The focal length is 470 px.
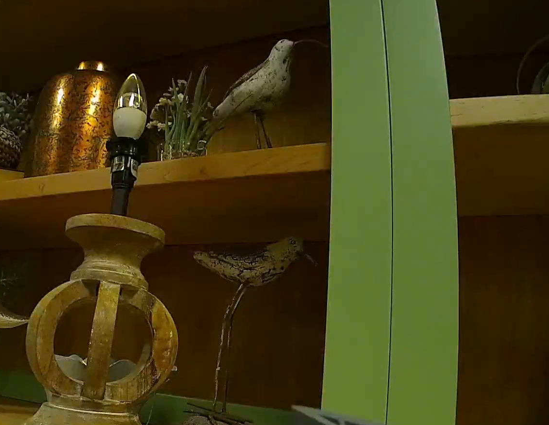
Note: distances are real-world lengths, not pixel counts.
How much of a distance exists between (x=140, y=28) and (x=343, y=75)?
0.495 m

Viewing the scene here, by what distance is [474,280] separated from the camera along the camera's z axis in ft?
2.144

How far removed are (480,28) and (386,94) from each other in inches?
12.94

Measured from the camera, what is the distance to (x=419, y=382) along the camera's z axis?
377 mm

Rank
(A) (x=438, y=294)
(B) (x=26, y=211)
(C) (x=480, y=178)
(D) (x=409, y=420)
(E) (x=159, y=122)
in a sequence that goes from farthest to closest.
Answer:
(E) (x=159, y=122) > (B) (x=26, y=211) > (C) (x=480, y=178) > (A) (x=438, y=294) > (D) (x=409, y=420)

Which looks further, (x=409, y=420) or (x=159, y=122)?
(x=159, y=122)

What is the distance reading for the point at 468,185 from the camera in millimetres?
585

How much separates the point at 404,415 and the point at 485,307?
31.8cm

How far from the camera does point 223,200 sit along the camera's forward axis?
0.558m

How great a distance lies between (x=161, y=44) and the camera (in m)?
0.879

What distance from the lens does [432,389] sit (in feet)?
1.225

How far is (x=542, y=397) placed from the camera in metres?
0.586

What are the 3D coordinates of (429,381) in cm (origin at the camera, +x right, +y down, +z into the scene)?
(12.3, 12.8, 37.6)

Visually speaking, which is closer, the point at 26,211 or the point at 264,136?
the point at 26,211

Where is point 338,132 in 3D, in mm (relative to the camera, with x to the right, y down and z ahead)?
(60, -74, 467)

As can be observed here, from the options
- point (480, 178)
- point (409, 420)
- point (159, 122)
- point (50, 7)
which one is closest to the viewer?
point (409, 420)

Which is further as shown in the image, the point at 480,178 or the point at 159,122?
the point at 159,122

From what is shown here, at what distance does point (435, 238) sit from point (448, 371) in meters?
0.106

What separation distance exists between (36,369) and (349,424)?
0.338 meters

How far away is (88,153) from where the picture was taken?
0.679 meters

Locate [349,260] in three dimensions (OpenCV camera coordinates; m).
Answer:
(0.066, 0.040, 0.424)

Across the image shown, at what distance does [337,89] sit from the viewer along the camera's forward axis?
482mm

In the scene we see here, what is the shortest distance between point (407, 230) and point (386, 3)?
0.771ft
